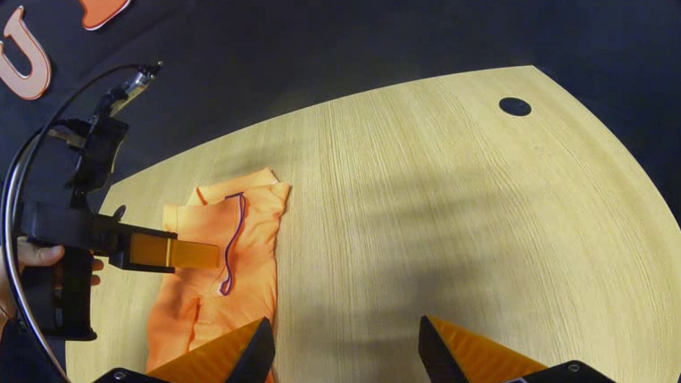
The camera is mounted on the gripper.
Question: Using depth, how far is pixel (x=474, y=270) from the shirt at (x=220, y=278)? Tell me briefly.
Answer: The distance is about 280 millimeters.

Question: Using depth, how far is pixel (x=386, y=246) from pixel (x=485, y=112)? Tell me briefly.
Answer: The distance is about 284 millimeters.

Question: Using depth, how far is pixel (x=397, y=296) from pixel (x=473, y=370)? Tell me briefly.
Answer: The distance is about 175 millimeters.

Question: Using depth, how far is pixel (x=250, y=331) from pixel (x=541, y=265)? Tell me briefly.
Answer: The distance is about 260 millimeters.

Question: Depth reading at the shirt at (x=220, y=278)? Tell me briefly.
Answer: The camera is 305 millimeters from the shirt at (x=220, y=278).

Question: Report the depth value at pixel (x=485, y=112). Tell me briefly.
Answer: That's 385 millimeters.

